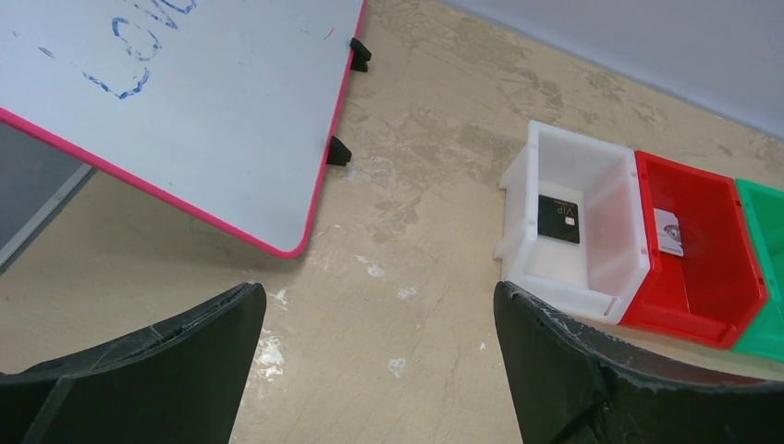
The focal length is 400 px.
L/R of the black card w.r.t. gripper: right
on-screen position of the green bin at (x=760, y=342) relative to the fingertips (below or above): below
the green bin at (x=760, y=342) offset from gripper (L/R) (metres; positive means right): 0.360
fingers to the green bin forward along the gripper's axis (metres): 0.092
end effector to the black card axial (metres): 0.225
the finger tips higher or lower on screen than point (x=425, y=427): higher
